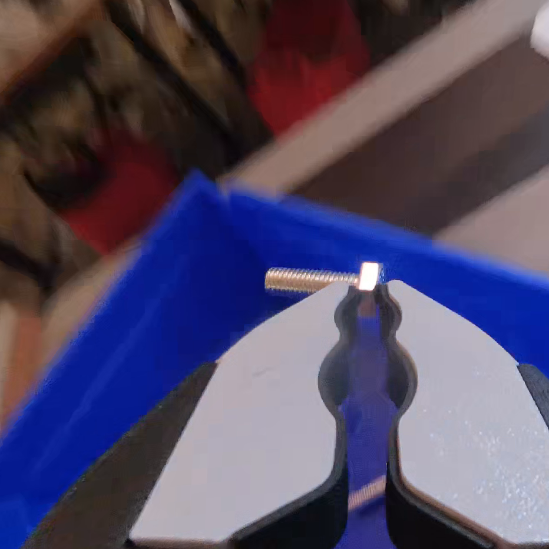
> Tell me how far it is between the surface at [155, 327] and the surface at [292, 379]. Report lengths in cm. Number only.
22.9
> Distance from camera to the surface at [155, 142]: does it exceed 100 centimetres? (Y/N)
Y
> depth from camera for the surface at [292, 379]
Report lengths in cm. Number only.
9.1
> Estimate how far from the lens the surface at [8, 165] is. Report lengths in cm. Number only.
350.2
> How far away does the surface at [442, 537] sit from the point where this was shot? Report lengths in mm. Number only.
61
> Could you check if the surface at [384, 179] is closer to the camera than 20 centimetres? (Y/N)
N
